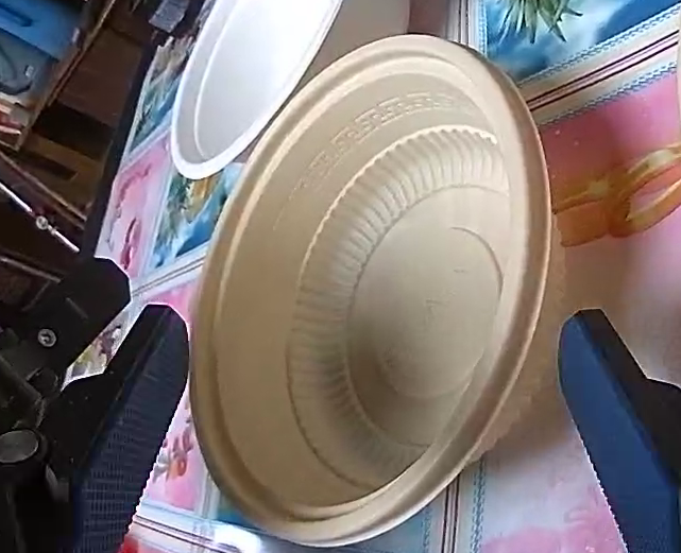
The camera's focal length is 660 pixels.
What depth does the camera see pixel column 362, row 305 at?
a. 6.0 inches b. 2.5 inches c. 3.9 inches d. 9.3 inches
d

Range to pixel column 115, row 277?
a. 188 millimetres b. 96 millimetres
a

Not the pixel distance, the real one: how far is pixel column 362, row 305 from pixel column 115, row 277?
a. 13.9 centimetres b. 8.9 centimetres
b

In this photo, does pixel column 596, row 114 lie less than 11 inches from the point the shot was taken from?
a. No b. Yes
b

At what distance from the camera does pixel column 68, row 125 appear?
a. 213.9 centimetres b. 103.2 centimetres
a

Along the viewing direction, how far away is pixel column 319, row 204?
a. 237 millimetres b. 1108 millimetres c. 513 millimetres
a

